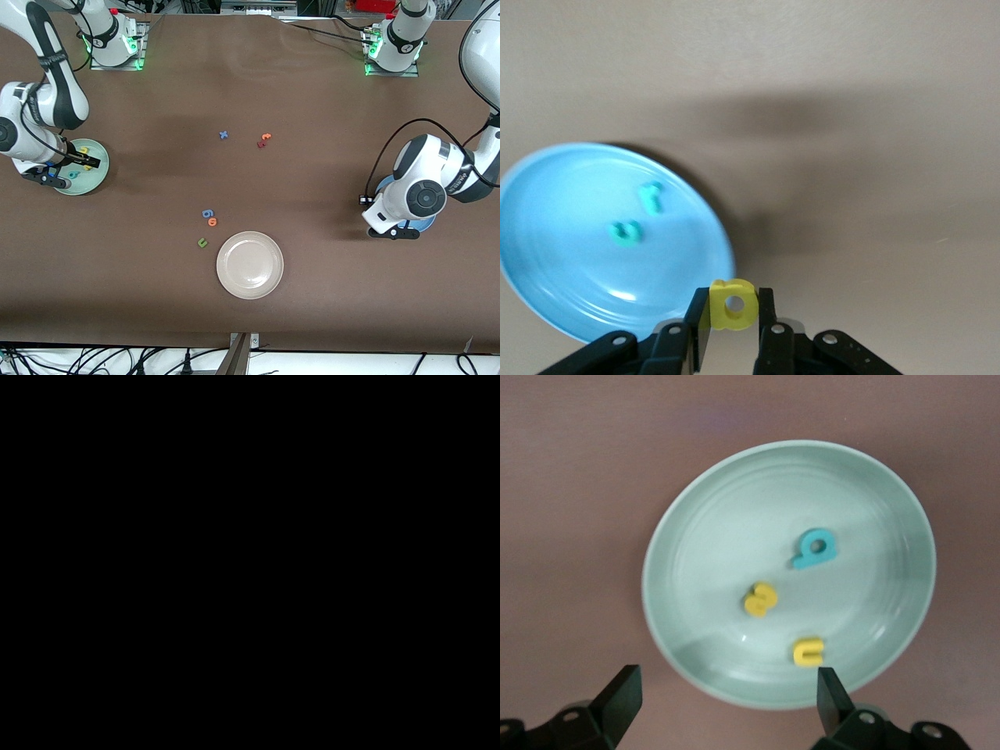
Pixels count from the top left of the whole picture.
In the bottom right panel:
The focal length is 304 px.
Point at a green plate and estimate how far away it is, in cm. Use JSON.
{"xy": [695, 531], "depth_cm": 20.3}
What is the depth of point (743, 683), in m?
0.242
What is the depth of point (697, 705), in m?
0.266
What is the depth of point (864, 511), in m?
0.208
